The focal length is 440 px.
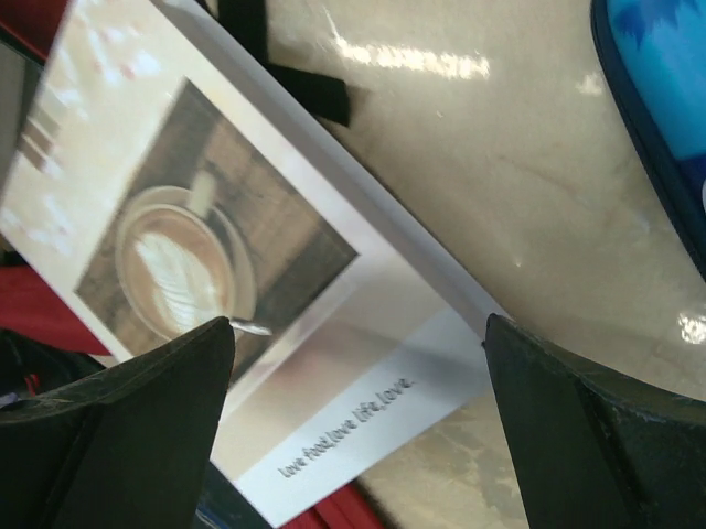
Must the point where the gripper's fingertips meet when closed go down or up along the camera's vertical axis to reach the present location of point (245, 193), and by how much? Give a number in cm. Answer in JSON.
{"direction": "up", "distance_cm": 4.8}

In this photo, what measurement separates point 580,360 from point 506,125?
4.09 inches

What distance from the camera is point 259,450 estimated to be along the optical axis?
19.9 cm

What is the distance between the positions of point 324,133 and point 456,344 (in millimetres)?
105

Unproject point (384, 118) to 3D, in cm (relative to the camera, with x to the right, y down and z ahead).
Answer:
(1.0, -6.8, 19.4)

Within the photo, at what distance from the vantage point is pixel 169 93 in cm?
16.6

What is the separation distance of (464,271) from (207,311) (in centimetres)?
11.1

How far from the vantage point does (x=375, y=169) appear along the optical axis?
0.202 meters

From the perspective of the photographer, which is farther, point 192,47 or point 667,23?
point 192,47

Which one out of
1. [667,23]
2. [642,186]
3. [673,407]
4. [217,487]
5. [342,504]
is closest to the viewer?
[673,407]

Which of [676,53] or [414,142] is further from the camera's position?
[414,142]

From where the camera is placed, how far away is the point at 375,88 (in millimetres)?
193

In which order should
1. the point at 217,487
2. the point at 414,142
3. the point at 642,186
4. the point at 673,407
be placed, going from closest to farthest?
the point at 673,407 → the point at 642,186 → the point at 414,142 → the point at 217,487

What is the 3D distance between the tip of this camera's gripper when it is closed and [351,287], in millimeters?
15

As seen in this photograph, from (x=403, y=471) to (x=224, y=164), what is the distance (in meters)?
0.181

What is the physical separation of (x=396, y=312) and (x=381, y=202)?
4.6 centimetres

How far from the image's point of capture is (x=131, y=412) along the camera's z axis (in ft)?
0.273

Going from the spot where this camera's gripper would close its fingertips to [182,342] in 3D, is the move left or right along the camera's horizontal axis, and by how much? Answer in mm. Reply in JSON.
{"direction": "left", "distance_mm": 45}

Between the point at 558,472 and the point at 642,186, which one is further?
the point at 642,186

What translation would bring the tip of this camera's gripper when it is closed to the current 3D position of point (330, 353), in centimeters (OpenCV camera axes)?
(-1.1, 1.4, 2.0)

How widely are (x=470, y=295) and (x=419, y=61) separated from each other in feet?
0.327

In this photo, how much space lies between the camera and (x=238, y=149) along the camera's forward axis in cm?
16.1

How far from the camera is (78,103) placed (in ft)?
0.599

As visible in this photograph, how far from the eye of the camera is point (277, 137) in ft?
0.506

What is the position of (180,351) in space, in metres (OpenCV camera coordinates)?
(-0.044, 0.019, 0.106)

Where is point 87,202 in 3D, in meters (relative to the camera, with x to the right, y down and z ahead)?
(-0.125, -0.032, 0.196)

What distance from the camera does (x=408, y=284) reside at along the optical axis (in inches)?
5.93
